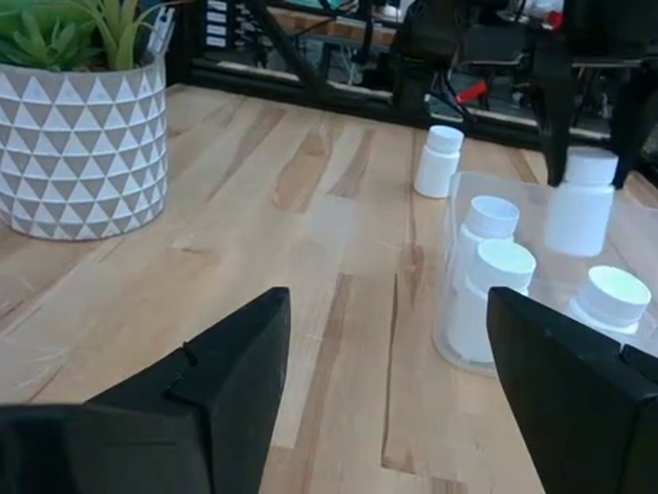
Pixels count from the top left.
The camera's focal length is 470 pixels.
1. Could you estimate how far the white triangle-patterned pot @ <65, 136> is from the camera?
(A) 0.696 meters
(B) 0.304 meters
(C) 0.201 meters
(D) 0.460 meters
B
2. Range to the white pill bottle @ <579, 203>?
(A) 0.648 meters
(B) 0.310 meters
B
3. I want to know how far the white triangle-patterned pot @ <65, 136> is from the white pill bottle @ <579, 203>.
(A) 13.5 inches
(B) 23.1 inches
A
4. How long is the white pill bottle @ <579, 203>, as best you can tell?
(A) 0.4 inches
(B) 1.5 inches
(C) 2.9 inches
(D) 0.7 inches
C
